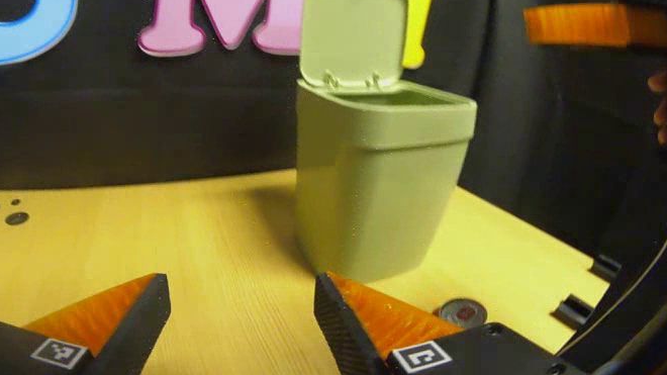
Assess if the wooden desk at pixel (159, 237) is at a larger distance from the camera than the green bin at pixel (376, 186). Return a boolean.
True
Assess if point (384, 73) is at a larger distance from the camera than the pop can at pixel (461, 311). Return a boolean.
True
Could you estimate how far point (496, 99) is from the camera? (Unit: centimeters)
Approx. 96cm.
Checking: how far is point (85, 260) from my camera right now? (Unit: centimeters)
Approx. 38cm.
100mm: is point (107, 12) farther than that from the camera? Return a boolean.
True
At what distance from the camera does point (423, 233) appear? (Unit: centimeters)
Approx. 45cm.
